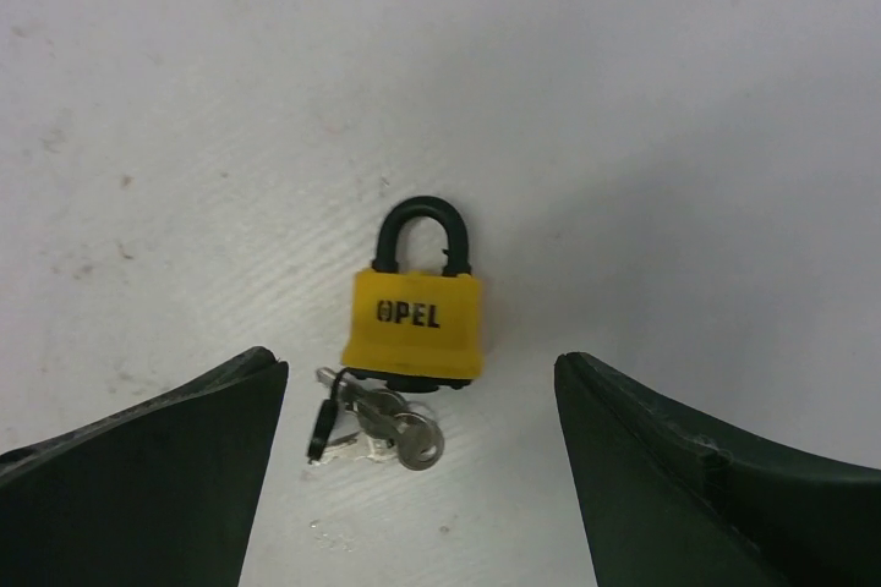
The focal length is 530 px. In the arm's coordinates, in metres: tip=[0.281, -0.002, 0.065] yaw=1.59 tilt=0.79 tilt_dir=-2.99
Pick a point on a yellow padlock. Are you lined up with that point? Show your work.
Yellow padlock: at (416, 318)
Spot straight below the gripper: (428, 340)
Gap right in the picture: about -0.004 m
Gap up in the picture: about 0.007 m
Picture right, in the arm's axes = (cos(yaw), sin(yaw)) = (cos(1.59), sin(1.59)) = (-0.019, 1.000)
Picture up, in the arm's axes = (-sin(yaw), cos(yaw)) = (-1.000, -0.019)
Move = gap right * picture right + gap up * picture up = -0.004 * (-0.019, 1.000) + 0.007 * (-1.000, -0.019) = (-0.007, -0.004) m
Target = tip + move = (0.281, -0.002) + (-0.007, -0.004) = (0.274, -0.006) m
Distance to move = sqrt((-0.007)^2 + (-0.004)^2) = 0.008 m
Lined up (within 0.02 m)? 0.008 < 0.02, so yes
